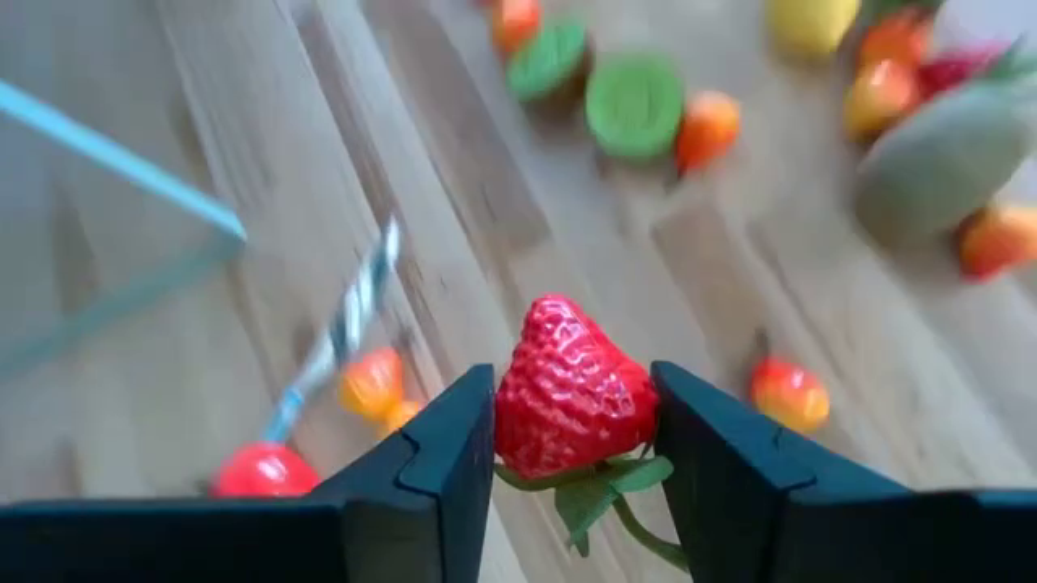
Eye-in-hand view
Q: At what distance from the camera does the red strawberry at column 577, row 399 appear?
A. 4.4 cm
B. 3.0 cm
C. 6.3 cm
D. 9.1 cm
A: D
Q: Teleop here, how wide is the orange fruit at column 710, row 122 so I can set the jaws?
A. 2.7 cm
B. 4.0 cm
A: A
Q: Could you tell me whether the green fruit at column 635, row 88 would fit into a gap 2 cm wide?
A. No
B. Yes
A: A
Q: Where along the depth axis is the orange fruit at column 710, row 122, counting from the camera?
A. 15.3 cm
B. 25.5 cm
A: B
